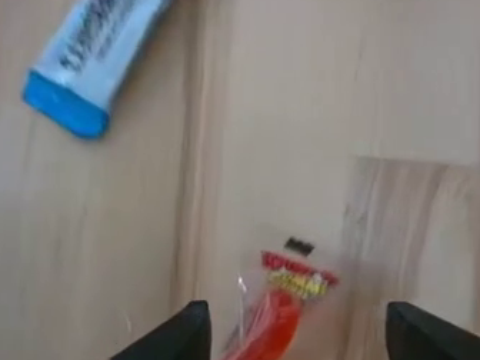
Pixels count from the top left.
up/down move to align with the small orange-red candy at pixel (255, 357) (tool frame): 0.033 meters down.
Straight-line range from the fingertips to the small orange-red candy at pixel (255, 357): 0.049 meters.
